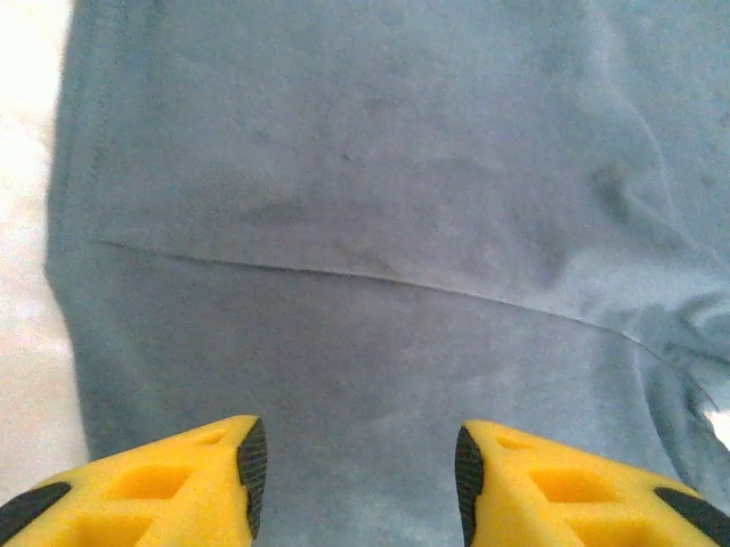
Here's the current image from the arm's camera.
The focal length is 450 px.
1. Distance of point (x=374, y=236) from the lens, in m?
Somewhere near 0.149 m.
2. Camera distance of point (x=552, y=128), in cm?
The depth is 18.2 cm.
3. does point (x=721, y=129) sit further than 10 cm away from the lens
Yes.
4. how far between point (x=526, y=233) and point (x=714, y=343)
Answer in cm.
The distance is about 10.1 cm.
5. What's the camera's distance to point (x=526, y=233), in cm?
Maybe 16.8 cm.
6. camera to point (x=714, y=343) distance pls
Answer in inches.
It's 7.4 in away.
